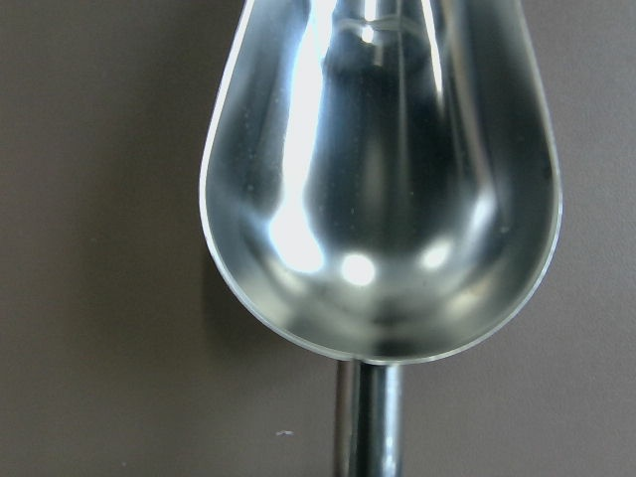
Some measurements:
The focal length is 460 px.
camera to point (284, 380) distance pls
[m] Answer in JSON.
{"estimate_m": 0.164}
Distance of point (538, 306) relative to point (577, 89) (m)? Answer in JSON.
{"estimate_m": 0.079}
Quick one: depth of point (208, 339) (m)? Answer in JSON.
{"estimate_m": 0.164}
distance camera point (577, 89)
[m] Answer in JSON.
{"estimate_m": 0.163}
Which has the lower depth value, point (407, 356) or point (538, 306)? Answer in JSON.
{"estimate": "point (407, 356)"}
